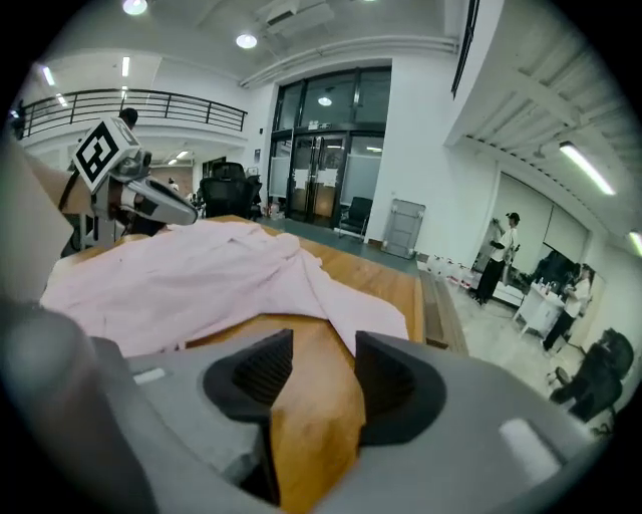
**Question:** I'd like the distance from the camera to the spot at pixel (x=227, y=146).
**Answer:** Somewhere near 154.5 in.

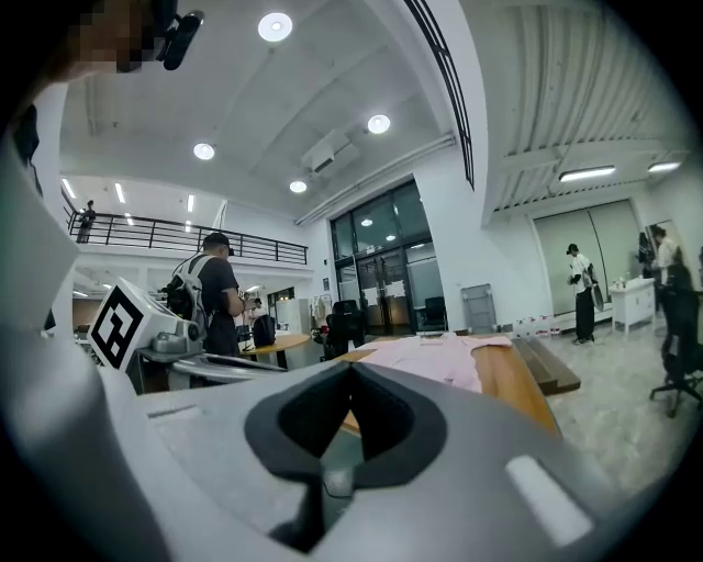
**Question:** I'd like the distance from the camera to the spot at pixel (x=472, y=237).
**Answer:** Somewhere near 127.1 in.

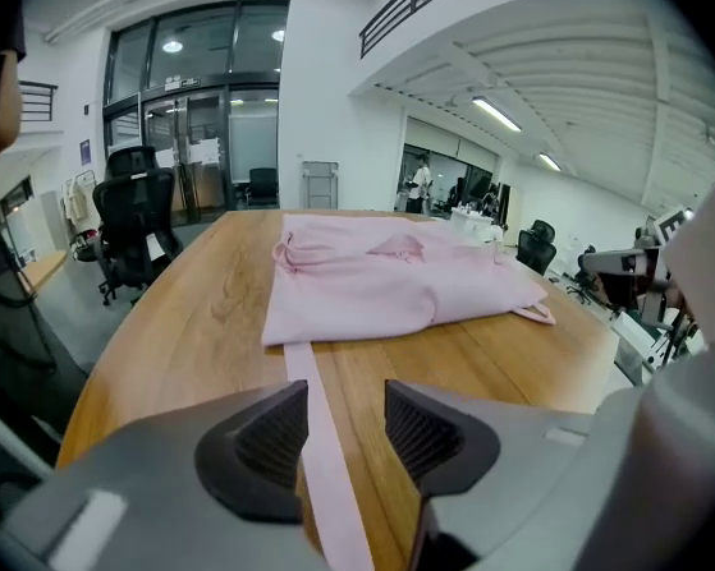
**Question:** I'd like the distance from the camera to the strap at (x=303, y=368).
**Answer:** Somewhere near 6.7 in.

